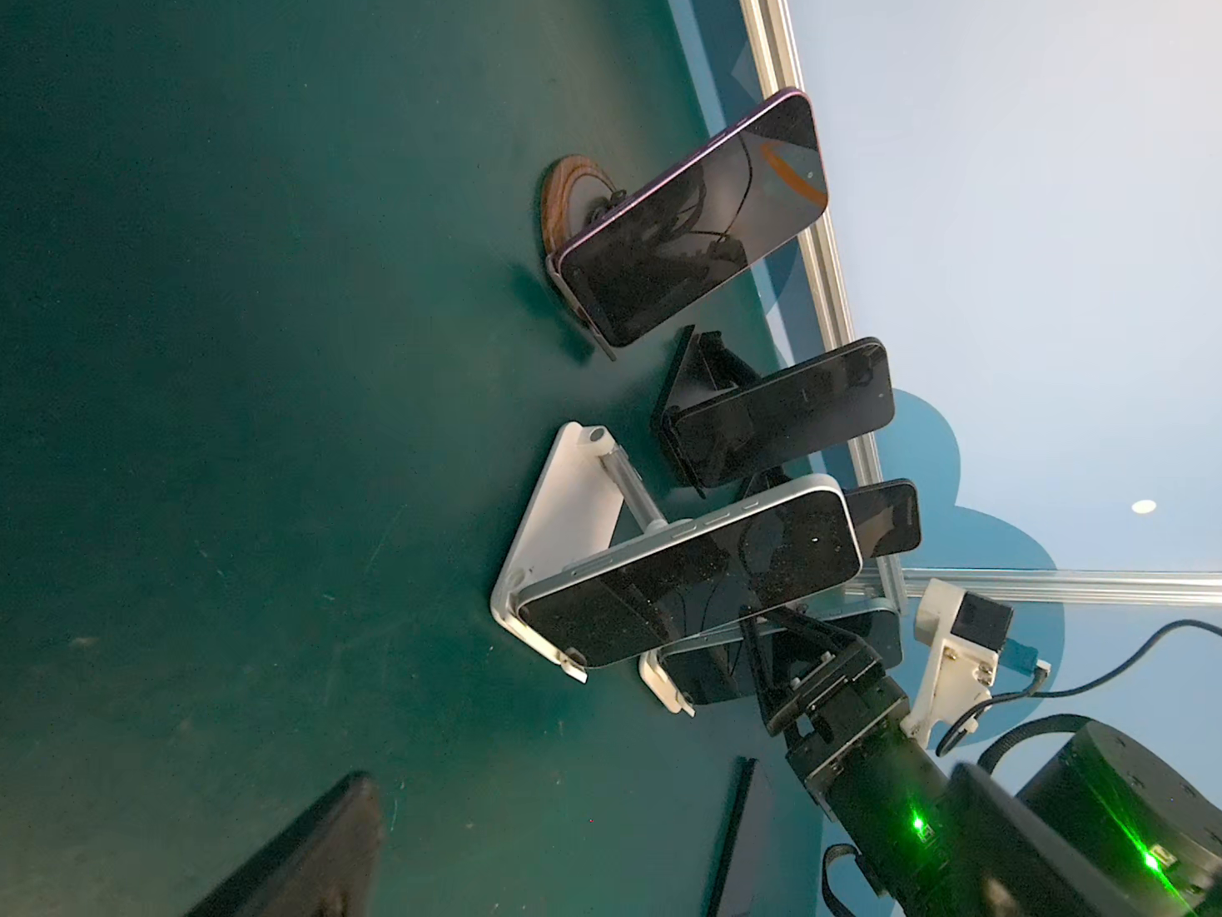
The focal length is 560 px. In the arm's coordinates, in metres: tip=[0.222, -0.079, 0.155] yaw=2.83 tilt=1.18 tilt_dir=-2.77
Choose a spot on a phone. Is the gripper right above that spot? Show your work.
Phone: at (696, 673)
Going straight down, the gripper lands at: (228, 677)
Gap right in the image ≈ 0.254 m
Gap up in the image ≈ -0.043 m
Image right, in the arm's axes = (cos(yaw), sin(yaw)) = (cos(2.83), sin(2.83)) = (-0.952, 0.307)
Image up, in the arm's axes = (-sin(yaw), cos(yaw)) = (-0.307, -0.952)
Move = gap right × image right + gap up × image up = 0.254 × (-0.952, 0.307) + (-0.043) × (-0.307, -0.952) = (-0.229, 0.119) m
Target = tip + move = (0.222, -0.079) + (-0.229, 0.119) = (-0.007, 0.040) m
Length of the move = √((-0.229)² + 0.119²) = 0.258 m
Lined up (within 0.02 m)? 0.258 ≥ 0.02, so no
